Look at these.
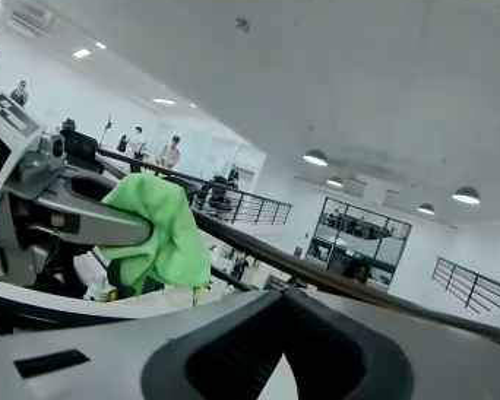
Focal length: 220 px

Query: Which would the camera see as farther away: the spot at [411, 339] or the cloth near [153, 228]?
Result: The cloth near [153, 228].
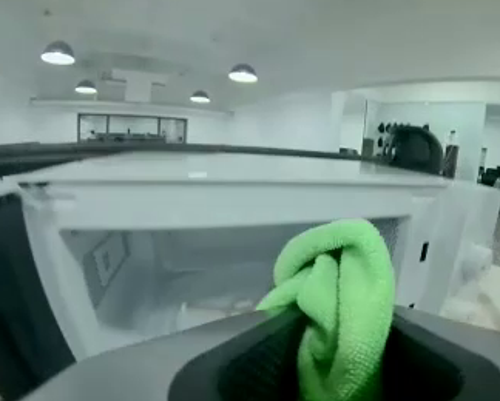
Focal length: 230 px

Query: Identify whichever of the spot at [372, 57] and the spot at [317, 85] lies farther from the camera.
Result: The spot at [317, 85].
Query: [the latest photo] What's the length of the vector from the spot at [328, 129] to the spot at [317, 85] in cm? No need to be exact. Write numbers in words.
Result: Ninety centimetres.
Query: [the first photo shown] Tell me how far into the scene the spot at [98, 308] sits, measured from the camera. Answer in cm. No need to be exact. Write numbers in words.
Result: Thirty-one centimetres.
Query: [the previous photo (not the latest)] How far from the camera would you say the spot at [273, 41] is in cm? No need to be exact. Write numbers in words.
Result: Two hundred sixty-six centimetres.
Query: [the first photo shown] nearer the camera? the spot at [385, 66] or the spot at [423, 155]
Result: The spot at [385, 66].
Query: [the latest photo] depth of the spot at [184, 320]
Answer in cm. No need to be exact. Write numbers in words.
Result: Thirty-two centimetres.
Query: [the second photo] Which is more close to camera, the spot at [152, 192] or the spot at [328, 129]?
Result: The spot at [152, 192].
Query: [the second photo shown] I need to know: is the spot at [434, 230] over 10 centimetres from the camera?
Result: Yes.
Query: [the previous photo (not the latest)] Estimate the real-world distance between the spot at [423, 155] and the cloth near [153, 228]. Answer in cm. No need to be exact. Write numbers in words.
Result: Five hundred sixty-two centimetres.
